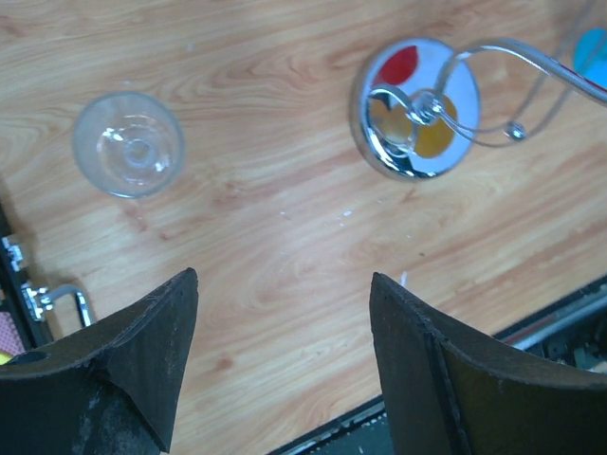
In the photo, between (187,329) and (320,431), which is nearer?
(187,329)

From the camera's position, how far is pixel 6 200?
331 mm

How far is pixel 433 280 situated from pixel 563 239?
0.640 ft

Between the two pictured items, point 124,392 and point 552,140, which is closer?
point 124,392

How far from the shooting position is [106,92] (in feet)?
1.139

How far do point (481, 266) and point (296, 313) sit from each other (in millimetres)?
233

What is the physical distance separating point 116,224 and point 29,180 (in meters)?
0.078

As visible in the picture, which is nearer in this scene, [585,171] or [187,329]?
[187,329]

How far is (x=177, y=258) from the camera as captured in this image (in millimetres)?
382

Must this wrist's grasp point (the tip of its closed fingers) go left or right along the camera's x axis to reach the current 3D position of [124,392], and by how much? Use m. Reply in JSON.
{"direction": "left", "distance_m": 0.028}

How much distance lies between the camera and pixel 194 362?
0.397 m

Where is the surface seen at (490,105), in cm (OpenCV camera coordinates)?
(21.2, -13.9, 47.4)

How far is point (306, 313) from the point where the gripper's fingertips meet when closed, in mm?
289

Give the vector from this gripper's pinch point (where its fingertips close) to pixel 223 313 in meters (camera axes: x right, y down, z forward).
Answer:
(-0.072, 0.066, 0.252)

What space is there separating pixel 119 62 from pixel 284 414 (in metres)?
0.380

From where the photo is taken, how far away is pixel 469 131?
0.446 meters

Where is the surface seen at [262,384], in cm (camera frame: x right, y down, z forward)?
(-4.3, 16.3, 42.2)

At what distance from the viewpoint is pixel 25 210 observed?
336 millimetres

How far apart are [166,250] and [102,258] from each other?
56mm

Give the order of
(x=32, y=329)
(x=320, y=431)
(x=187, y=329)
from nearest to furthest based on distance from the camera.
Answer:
(x=187, y=329), (x=32, y=329), (x=320, y=431)

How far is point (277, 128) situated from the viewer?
1.308 ft

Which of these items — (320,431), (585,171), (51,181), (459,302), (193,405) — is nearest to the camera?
(51,181)

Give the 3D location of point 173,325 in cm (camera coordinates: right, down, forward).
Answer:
(-3.7, 2.8, 11.3)

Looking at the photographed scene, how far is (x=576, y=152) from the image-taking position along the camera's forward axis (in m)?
0.522

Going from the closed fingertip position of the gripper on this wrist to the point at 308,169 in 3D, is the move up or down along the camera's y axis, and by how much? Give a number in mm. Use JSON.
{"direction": "up", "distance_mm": 77}

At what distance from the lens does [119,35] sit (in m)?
0.346
